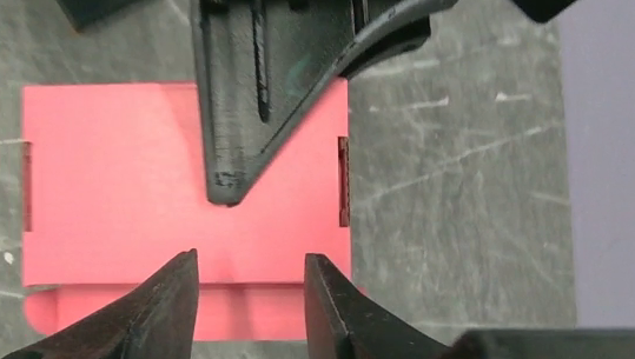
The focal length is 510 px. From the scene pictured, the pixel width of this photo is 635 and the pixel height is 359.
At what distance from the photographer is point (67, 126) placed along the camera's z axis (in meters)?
0.19

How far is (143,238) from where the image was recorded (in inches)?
7.51

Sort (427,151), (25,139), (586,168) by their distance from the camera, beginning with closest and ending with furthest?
(25,139) → (427,151) → (586,168)

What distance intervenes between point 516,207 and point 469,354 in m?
0.57

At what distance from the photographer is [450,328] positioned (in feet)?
1.74

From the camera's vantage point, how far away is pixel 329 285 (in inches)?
4.35

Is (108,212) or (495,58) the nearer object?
(108,212)

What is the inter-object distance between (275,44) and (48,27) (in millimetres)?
260

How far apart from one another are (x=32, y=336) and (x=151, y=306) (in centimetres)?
33.3

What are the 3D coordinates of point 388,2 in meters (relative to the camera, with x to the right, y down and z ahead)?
(0.025, -0.065, 0.193)

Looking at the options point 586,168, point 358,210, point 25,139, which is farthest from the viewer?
point 586,168

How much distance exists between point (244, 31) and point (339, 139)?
5.4cm

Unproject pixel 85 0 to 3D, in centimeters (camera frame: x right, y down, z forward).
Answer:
(-16.7, -12.9, 35.7)

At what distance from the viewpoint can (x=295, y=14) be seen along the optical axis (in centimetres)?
19.3

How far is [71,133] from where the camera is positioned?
0.625 feet

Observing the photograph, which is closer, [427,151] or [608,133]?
[427,151]

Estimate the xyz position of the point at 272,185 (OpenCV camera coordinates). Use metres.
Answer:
(-0.018, 0.002, 0.196)

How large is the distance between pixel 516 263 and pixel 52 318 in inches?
19.31

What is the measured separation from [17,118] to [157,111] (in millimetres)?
226

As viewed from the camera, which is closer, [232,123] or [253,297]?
[232,123]

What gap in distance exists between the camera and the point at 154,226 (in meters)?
0.19

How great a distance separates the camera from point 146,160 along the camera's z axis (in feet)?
0.63

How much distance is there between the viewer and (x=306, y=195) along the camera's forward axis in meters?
0.20
